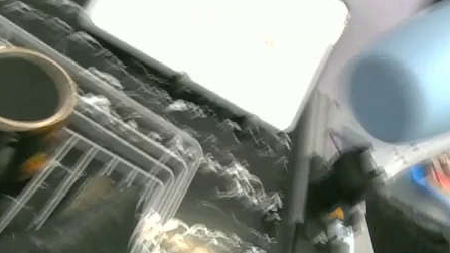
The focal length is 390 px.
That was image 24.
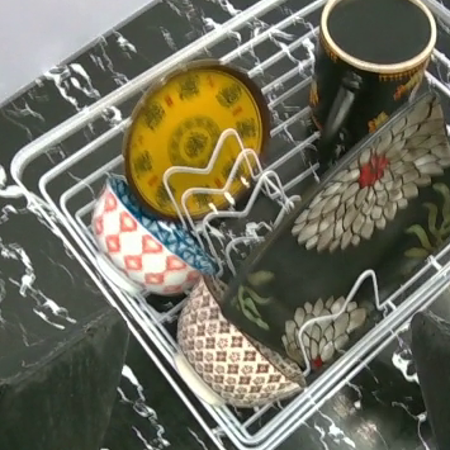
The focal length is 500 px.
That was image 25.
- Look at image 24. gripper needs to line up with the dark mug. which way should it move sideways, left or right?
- left
